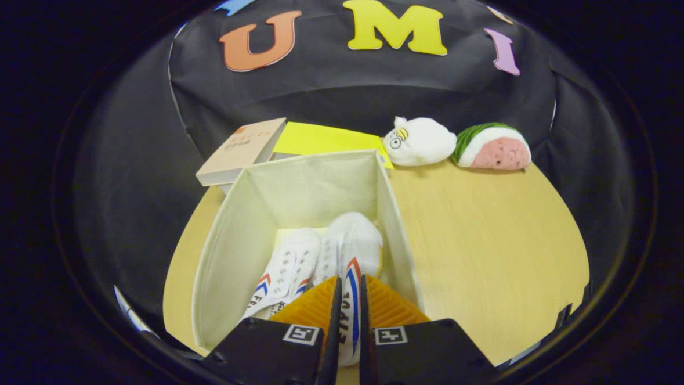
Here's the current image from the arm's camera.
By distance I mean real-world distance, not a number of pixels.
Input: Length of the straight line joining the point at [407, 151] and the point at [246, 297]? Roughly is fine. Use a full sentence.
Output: Measured point to point, the point at [407, 151] and the point at [246, 297] are 447 millimetres apart.
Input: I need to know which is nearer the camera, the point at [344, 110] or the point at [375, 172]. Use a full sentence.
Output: From the camera's viewpoint, the closer of the point at [344, 110] and the point at [375, 172] is the point at [375, 172].
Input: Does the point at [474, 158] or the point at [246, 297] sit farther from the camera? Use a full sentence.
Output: In this photo, of the point at [474, 158] and the point at [246, 297], the more distant one is the point at [474, 158].
